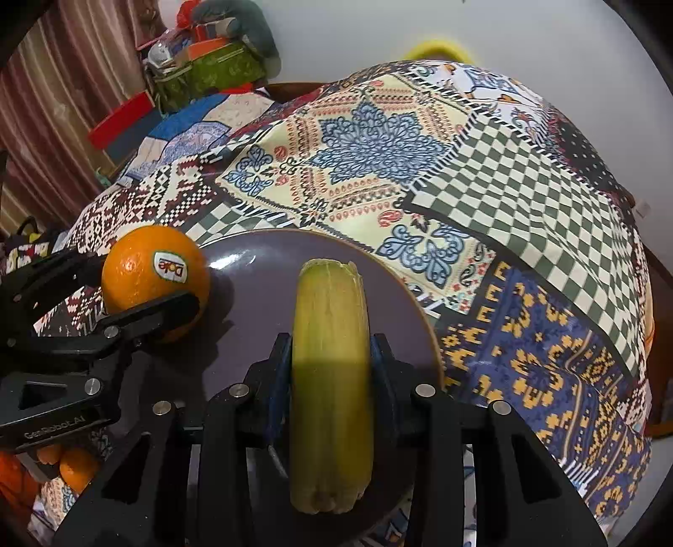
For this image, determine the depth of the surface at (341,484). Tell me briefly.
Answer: The depth is 3 inches.
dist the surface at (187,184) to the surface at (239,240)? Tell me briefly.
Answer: About 4 inches.
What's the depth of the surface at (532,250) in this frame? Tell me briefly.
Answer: Depth: 5 inches.
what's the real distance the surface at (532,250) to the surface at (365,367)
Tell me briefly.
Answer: Estimated: 6 inches.
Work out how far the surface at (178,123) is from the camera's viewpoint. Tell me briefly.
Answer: I'd say 25 inches.
